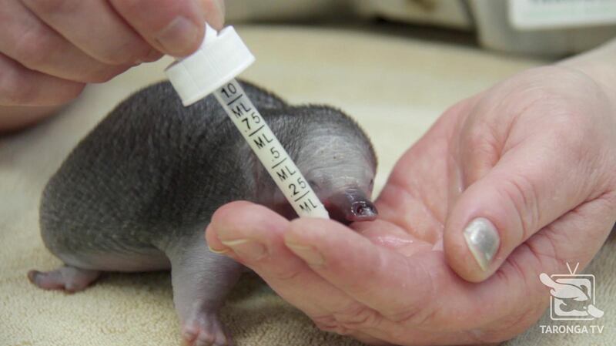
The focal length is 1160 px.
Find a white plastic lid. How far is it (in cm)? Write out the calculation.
Pixel: (209, 65)
Endpoints: (175, 90), (242, 41)
Size in the image = sqrt((242 - 175)^2 + (90 - 41)^2) = 83 px
True size ≈ 2.5 cm
Depth = focal length * true size / size in the image = 1160 * 2.5 / 83 = 34.9 cm
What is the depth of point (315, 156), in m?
0.443
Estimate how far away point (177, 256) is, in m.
0.433
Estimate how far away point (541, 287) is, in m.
0.388
